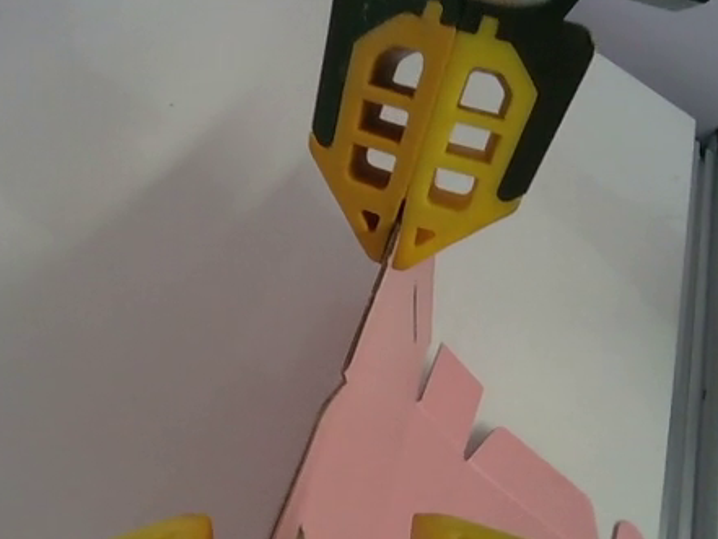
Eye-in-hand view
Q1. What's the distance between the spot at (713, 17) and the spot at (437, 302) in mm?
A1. 446 mm.

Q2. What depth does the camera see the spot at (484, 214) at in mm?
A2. 147 mm.

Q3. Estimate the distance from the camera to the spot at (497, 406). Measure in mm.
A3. 356 mm.

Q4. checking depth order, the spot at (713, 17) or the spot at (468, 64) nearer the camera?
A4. The spot at (468, 64).

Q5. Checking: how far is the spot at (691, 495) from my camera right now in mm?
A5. 384 mm.

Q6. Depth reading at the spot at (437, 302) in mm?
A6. 378 mm.

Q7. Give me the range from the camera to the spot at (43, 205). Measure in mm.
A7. 304 mm.

